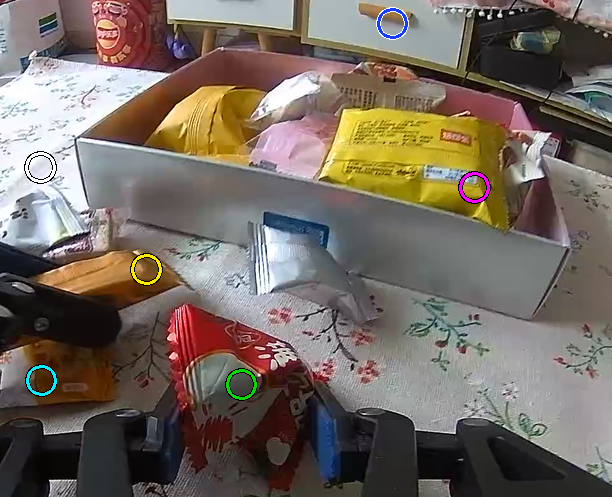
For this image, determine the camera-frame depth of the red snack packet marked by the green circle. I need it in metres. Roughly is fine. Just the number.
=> 0.12
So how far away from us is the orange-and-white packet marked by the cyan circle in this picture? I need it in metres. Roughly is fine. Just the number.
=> 0.15
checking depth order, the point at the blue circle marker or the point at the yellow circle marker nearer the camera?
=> point at the yellow circle marker
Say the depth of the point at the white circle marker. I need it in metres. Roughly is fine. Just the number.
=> 0.30
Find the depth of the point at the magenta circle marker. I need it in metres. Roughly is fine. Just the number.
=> 0.20
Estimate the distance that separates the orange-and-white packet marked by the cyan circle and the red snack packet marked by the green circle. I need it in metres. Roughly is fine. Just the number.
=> 0.09
